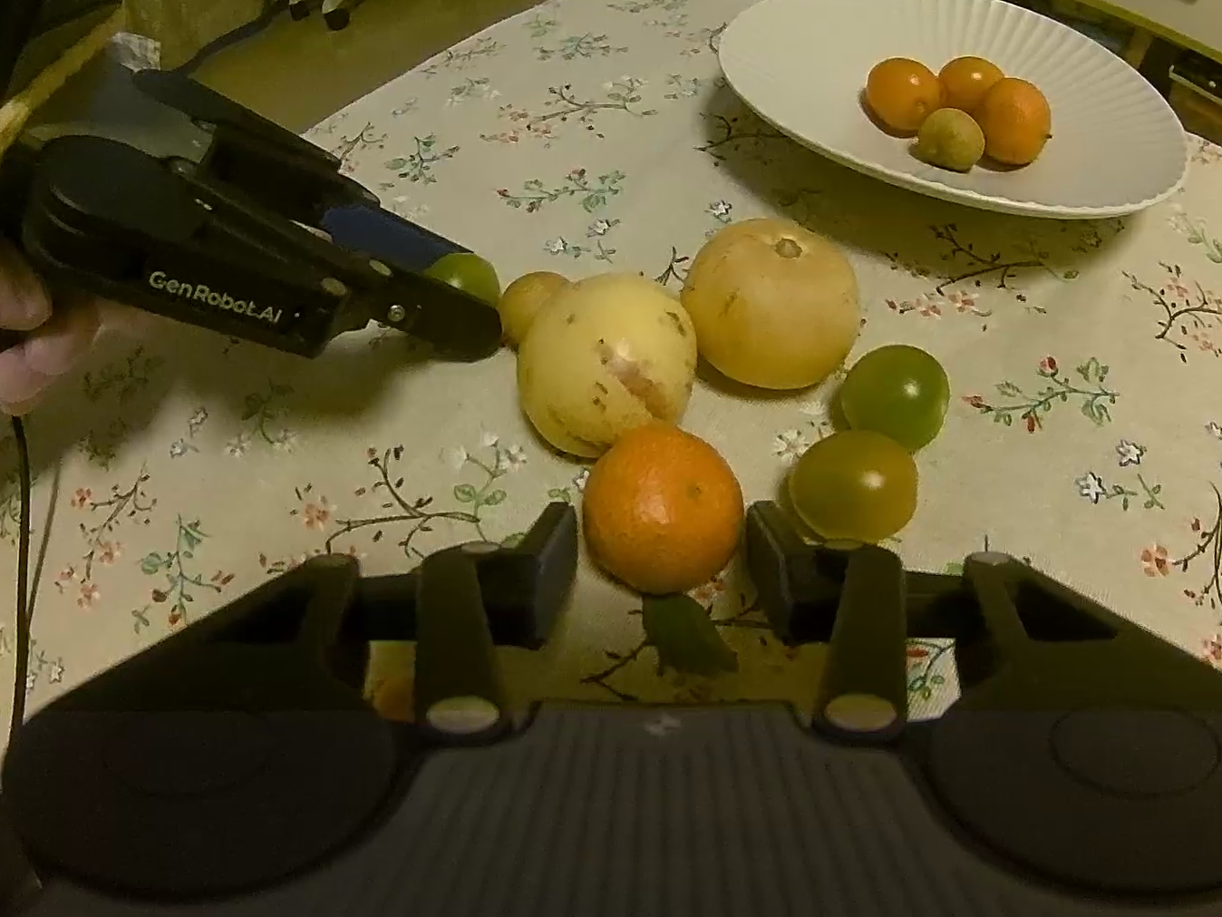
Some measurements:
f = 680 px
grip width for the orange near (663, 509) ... 37 mm
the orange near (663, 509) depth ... 144 mm
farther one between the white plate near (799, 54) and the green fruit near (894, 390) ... the white plate
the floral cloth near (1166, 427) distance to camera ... 169 mm
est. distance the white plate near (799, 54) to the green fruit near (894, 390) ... 194 mm
